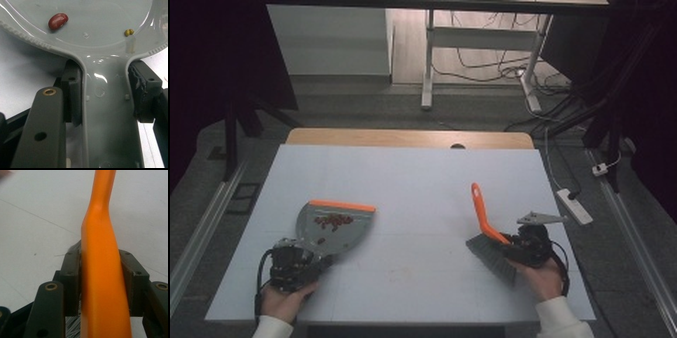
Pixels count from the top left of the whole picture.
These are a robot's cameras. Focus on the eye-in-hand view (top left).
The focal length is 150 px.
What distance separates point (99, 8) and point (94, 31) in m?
0.022

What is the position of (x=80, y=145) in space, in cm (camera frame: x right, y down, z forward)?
(-0.2, 4.0, 10.0)

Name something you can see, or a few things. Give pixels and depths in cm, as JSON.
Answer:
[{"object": "small yellow-green bean", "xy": [129, 32], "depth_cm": 11.3}]

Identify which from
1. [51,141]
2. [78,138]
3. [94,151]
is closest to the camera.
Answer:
[51,141]

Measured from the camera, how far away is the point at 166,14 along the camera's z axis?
0.109 m

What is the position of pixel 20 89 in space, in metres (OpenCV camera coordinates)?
(-0.040, 0.003, 0.099)

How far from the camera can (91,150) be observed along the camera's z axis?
0.072 meters

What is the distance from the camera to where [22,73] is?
0.102 m

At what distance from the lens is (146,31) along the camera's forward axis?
0.109 metres

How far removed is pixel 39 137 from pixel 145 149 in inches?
3.67

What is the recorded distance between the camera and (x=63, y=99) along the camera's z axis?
0.067m

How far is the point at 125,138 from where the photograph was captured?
73mm

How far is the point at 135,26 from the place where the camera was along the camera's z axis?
11.7cm

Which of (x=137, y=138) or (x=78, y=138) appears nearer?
(x=137, y=138)

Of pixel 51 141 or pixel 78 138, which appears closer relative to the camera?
pixel 51 141

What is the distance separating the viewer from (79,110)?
76 millimetres

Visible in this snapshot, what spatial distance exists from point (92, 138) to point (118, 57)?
0.049 metres

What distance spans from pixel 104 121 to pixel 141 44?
5.8 cm
